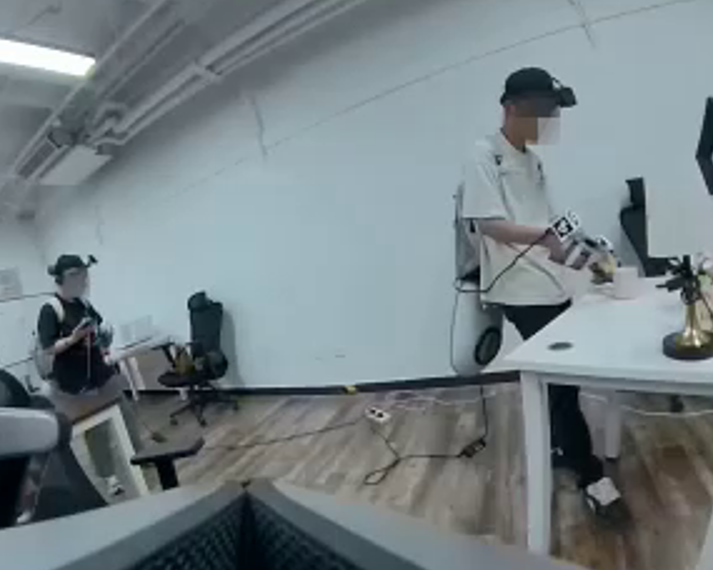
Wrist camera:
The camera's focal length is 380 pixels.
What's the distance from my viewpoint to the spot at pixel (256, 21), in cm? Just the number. 221.5
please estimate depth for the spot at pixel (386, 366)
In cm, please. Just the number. 295.1
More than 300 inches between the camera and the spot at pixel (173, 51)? No.
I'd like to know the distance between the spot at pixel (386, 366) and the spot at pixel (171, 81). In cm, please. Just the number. 281.6
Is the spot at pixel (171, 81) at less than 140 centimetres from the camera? No.
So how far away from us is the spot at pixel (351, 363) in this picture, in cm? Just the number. 304.7
